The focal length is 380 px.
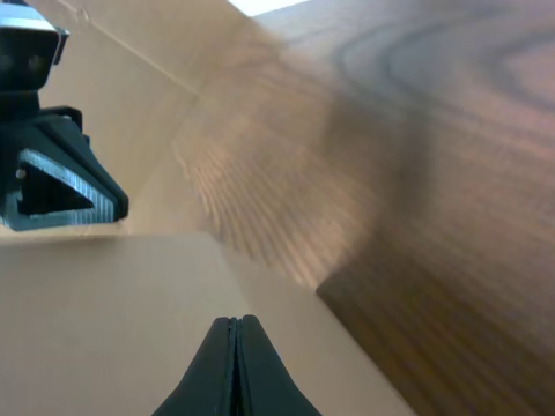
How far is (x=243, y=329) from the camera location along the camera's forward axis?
0.081m

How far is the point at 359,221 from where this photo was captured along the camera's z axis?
28.4 cm

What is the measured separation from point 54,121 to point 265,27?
1.764 feet

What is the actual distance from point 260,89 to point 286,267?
1.073 feet

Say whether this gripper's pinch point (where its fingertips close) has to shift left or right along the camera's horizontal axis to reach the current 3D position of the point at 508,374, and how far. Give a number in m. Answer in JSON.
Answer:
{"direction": "right", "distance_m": 0.110}

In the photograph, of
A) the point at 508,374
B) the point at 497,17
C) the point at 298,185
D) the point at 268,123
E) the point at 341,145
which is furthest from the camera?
the point at 268,123

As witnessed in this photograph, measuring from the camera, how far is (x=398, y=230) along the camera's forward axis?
0.253 meters

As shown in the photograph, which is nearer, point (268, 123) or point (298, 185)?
point (298, 185)

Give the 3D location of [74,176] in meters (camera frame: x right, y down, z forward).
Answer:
(-0.114, -0.018, 0.199)

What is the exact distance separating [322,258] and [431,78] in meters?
0.157

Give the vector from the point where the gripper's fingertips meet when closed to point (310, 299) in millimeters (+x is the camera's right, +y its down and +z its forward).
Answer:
(34, 33, 186)

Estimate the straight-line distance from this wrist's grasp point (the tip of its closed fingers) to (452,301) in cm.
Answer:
15.2

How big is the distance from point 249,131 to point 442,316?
1.237 feet

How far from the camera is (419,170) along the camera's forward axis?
0.855 ft

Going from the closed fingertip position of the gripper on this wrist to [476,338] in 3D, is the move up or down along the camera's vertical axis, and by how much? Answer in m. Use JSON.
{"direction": "down", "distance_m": 0.028}

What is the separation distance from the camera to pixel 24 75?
7.89 inches

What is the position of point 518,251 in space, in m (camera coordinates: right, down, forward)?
(0.116, 0.021, 0.193)

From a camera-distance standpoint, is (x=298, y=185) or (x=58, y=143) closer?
(x=58, y=143)

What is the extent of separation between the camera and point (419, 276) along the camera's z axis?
0.745 feet

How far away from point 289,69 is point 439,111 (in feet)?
0.912

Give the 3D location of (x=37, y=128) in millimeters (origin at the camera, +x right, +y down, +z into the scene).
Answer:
(-145, -48, 212)

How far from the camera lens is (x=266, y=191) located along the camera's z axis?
1.358 feet

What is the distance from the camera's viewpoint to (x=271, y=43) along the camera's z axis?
1.996 feet

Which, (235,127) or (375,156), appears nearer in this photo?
(375,156)

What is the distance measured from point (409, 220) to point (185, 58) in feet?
2.423

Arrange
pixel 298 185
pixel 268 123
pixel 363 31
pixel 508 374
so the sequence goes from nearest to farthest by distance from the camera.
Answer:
pixel 508 374, pixel 298 185, pixel 363 31, pixel 268 123

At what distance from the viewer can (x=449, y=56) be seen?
28.5cm
